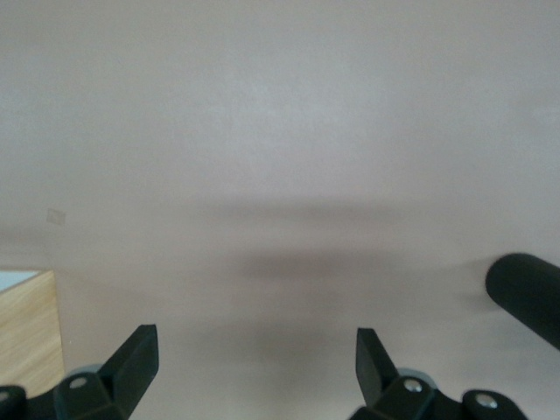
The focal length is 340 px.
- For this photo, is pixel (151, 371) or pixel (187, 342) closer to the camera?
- Pixel (151, 371).
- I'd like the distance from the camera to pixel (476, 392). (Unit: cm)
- 10.0 centimetres.
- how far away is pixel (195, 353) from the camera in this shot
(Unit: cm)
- 57.0 centimetres.
